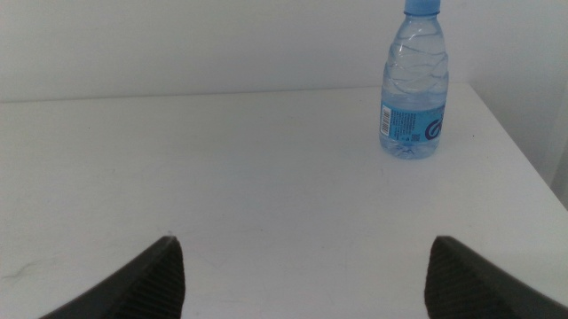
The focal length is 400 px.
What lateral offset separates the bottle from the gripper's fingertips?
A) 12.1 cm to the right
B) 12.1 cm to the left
A
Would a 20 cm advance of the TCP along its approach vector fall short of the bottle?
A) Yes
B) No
A
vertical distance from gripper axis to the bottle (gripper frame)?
1.5 cm up
